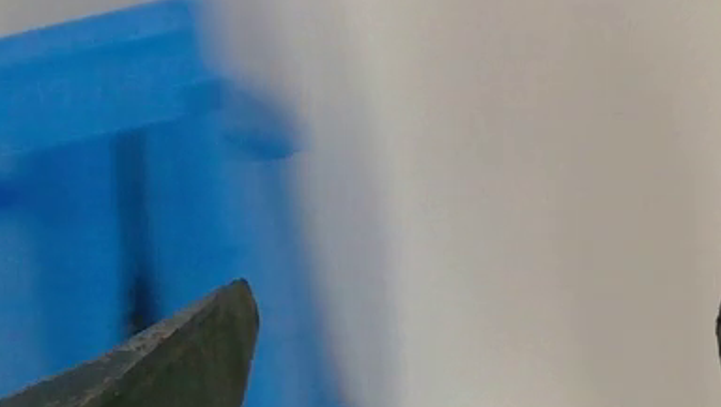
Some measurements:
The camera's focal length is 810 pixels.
Give a pixel on the blurred bin, and its distance along the optical axis in centimeters.
(12, 229), 39 cm

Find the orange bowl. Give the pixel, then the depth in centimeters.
orange bowl not found

how far apart the spot at (402, 376) and the spot at (2, 364)
[centimeters] Roughly is fine.
17

Checking: how far is the spot at (393, 211) from my camera right now (centimeters)? Roughly is fine.
39

